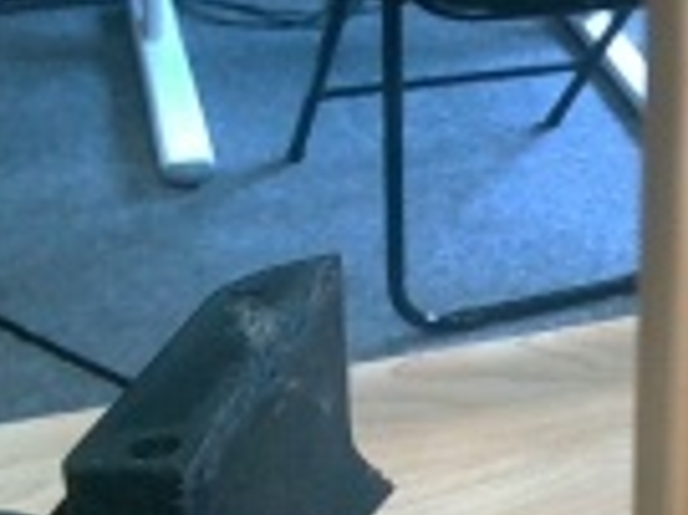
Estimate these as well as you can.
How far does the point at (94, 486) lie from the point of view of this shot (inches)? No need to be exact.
3 inches
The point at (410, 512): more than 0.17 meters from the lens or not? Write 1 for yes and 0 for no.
1
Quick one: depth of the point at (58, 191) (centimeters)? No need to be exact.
153 centimeters
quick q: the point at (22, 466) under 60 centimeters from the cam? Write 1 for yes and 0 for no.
1
